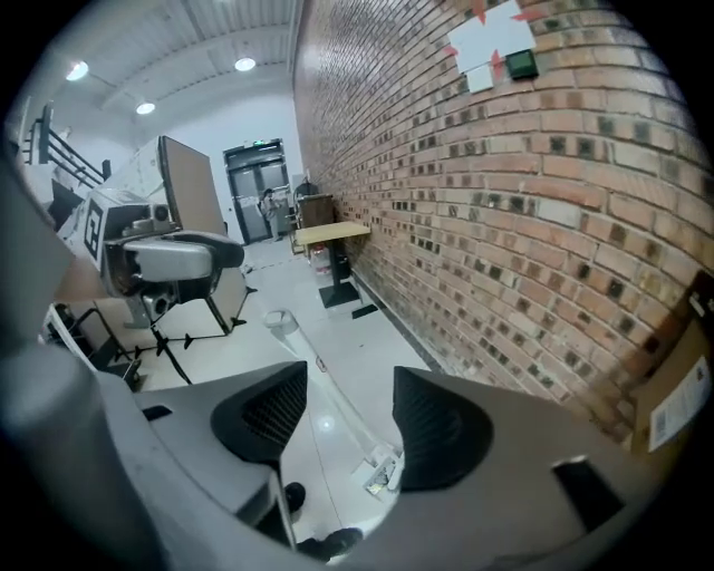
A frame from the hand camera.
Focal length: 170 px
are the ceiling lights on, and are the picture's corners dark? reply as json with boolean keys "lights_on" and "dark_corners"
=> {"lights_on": true, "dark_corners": true}
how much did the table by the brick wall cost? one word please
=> unknown
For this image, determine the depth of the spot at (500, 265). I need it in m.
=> 0.47 m
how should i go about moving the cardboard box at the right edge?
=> support it from underneath with a steady grip, in case it's heavier than it looks.
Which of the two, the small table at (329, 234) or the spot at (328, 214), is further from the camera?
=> the spot at (328, 214)
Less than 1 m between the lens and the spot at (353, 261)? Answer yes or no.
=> no
